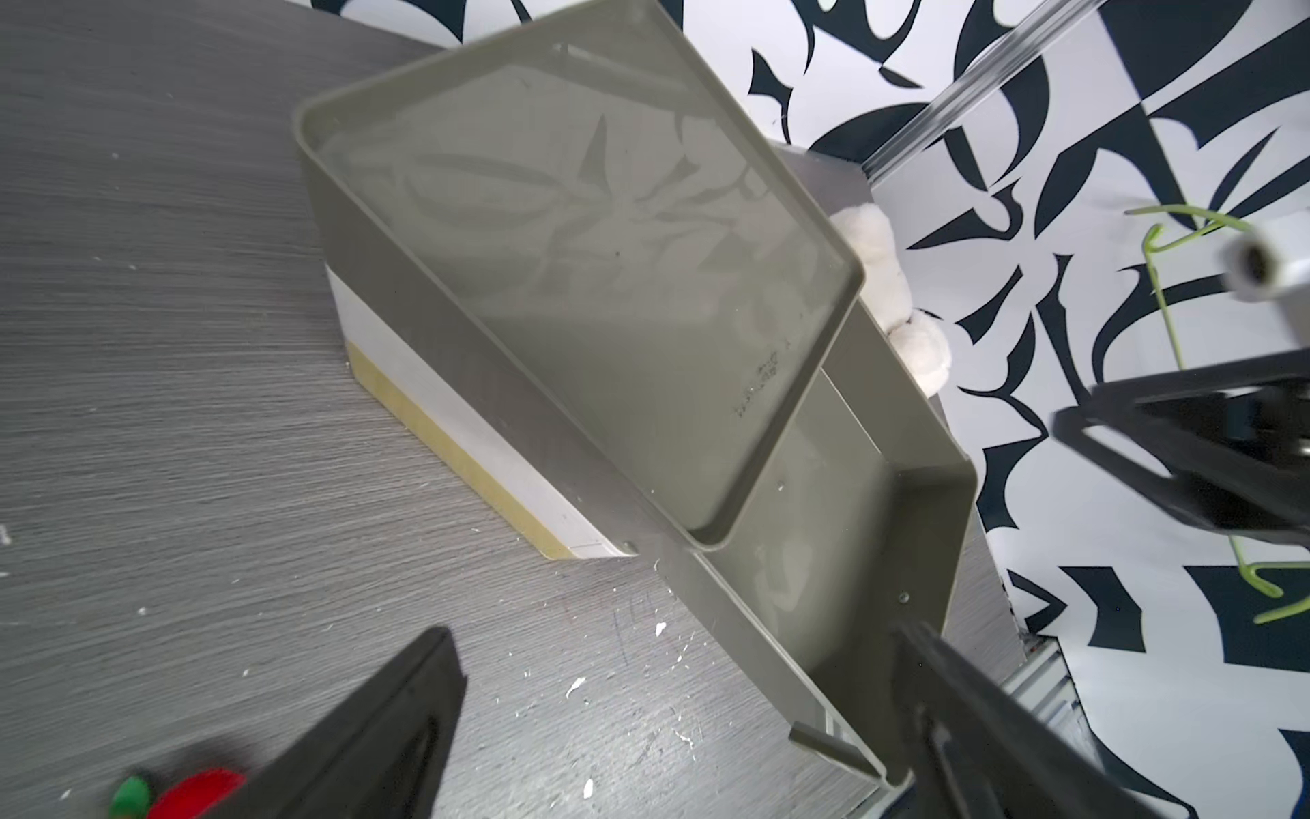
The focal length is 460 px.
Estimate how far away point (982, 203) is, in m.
0.689
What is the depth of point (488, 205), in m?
0.168
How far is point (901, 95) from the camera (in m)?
0.695
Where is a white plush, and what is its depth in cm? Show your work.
Position in the image: (916, 336)
Endpoints: (849, 208), (938, 389)
Span in pixels = sqrt((938 - 849)**2 + (389 - 208)**2) = 202 px
Actual span ~ 21.7 cm
Depth = focal length * actual span / span in pixels = 460 * 21.7 / 202 = 49.4 cm
